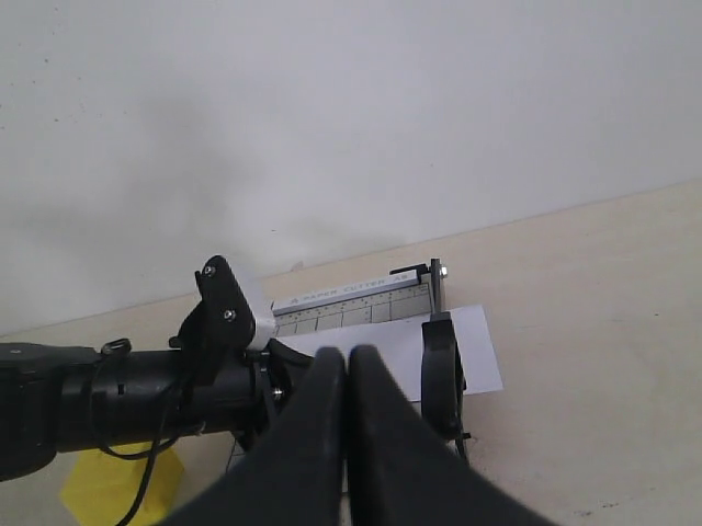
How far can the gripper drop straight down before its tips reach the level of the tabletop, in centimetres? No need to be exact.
about 26cm
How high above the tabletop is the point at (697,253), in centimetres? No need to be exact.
about 0cm
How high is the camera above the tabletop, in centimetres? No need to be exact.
about 34cm
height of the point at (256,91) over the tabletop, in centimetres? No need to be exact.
about 25cm
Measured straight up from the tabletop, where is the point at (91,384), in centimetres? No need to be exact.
about 18cm
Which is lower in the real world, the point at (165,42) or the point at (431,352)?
the point at (431,352)
